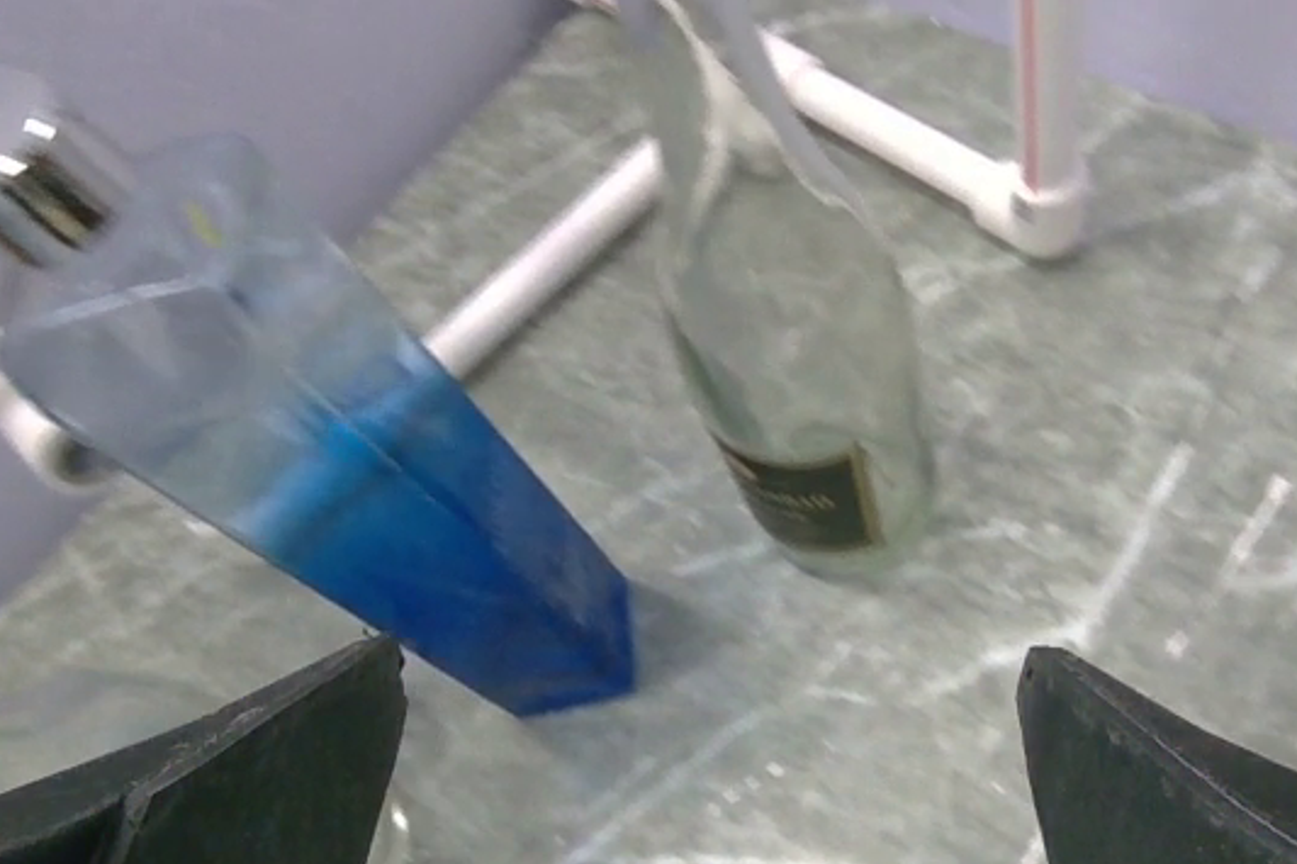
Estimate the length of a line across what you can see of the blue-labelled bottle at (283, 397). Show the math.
Real span ~ 7.6 cm
Opposite edges: (168, 497), (389, 307)
Span in pixels = sqrt((389 - 168)**2 + (497 - 307)**2) = 291 px
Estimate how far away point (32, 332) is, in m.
0.226
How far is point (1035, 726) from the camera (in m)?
0.141
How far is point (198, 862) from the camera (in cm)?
9.6
